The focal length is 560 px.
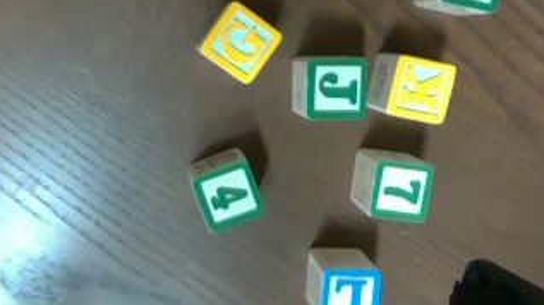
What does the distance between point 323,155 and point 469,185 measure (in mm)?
85

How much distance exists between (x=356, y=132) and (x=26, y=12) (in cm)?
18.8

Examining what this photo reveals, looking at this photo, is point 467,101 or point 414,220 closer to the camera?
point 414,220

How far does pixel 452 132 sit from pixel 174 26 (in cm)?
16.4

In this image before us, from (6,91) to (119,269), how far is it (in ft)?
0.379

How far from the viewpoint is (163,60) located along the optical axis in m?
0.289

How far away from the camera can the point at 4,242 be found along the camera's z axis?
0.292 metres

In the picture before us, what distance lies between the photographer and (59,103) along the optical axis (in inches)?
11.11

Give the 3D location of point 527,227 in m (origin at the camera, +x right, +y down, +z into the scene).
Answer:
(0.142, 0.041, 0.348)

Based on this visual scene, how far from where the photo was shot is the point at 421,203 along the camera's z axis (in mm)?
298

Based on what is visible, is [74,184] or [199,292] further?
[199,292]

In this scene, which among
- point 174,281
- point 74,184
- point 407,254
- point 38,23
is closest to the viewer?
point 38,23

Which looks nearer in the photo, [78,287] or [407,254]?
[78,287]

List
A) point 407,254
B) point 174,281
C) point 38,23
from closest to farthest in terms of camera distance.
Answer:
1. point 38,23
2. point 174,281
3. point 407,254

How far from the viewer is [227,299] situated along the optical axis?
0.323 metres

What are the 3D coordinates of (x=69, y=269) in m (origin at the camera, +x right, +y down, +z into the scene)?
(-0.112, 0.065, 0.302)

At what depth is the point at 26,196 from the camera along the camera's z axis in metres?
0.289

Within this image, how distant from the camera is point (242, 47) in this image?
265 millimetres

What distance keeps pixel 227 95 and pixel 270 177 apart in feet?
0.169

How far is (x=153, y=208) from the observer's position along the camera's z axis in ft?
0.997

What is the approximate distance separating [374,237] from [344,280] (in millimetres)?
43

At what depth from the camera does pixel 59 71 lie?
0.279 metres

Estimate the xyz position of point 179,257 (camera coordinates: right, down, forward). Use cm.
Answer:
(-5.2, 5.8, 31.2)
